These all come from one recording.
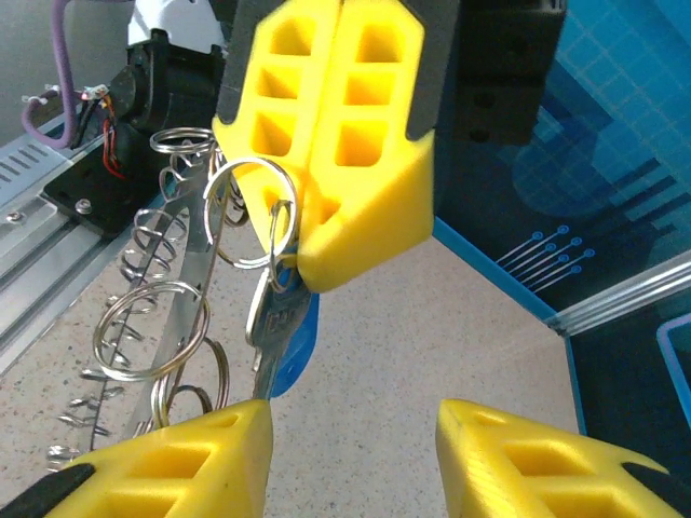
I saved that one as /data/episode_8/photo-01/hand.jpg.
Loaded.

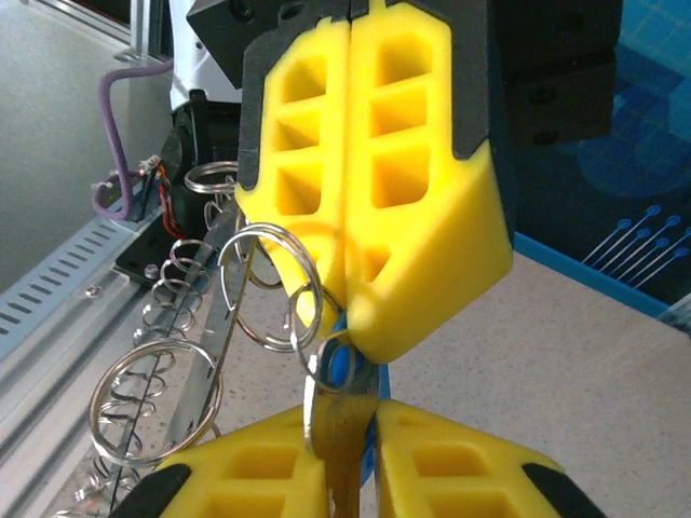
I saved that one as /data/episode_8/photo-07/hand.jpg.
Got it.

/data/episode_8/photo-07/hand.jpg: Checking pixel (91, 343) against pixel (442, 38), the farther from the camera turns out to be pixel (91, 343).
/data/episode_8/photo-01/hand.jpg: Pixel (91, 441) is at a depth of 29.7 centimetres.
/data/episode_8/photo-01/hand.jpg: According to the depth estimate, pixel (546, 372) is 71.6 centimetres from the camera.
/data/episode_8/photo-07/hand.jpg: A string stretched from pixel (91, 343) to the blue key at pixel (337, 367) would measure 33.6 centimetres.
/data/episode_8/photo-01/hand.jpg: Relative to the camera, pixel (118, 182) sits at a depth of 40.5 centimetres.
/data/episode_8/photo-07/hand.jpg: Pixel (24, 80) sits 51.5 centimetres from the camera.
